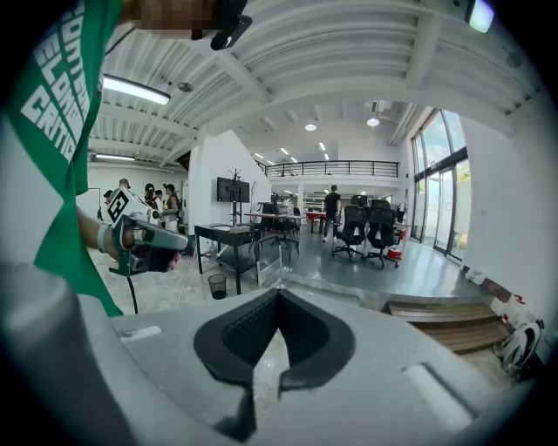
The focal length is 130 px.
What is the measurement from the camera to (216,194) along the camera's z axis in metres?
3.472

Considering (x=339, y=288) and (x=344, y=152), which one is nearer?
(x=339, y=288)

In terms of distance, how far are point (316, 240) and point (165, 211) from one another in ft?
12.299

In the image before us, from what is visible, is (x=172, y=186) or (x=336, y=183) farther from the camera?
(x=336, y=183)

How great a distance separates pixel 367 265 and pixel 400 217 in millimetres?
4287

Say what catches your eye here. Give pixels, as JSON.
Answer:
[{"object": "wooden step", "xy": [454, 317]}]

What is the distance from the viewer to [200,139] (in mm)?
2199

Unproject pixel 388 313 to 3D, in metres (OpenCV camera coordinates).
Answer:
(1.198, 0.966, 1.046)

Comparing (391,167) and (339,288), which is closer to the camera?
(339,288)

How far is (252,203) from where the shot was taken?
15.798 feet

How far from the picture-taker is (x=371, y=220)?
78.38 inches

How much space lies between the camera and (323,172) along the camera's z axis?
273.67 inches

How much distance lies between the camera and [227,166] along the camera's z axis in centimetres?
365.1

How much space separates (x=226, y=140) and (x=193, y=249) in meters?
3.291

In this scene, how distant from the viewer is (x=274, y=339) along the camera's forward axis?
100.3 centimetres

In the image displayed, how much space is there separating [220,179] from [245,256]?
94.23 inches

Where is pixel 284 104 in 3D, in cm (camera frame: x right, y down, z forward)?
(6.1, -167.6, 142.0)

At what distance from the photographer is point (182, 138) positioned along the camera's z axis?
2475mm
